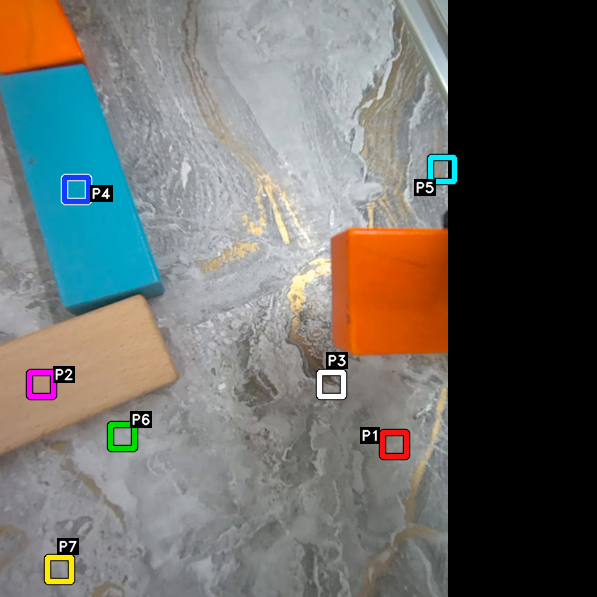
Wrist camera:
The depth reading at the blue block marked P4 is 131 mm.
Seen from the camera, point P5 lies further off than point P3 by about 29 mm.
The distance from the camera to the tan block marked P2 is 113 mm.
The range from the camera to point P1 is 130 mm.
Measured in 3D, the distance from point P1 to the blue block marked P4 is 142 mm.
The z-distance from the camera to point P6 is 124 mm.
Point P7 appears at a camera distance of 115 mm.
